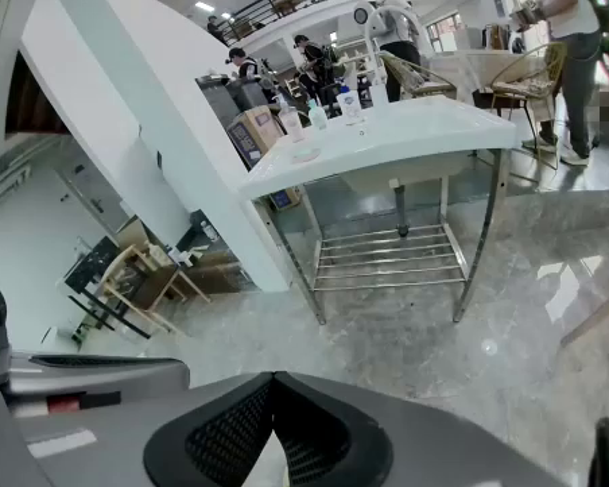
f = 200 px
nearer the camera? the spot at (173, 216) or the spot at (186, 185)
The spot at (186, 185).
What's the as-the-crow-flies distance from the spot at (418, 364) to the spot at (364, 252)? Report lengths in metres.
Roughly 0.70 metres.
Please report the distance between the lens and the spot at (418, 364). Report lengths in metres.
Roughly 0.76 metres.
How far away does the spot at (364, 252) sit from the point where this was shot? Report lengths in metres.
Roughly 1.28 metres.
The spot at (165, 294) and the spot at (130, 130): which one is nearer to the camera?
The spot at (130, 130).
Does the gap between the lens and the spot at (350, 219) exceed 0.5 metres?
Yes.
